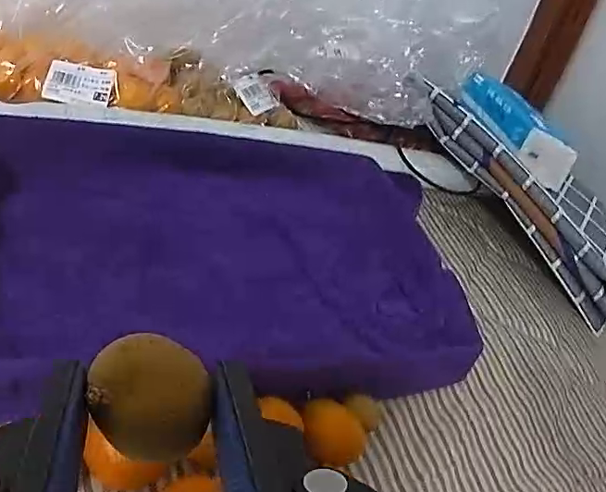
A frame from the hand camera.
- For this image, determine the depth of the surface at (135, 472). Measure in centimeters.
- About 23.2 cm
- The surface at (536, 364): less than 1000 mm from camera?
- Yes
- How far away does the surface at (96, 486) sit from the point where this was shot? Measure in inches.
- About 9.4 in
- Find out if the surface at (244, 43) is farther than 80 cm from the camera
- No
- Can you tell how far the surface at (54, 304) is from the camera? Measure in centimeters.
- About 29.6 cm
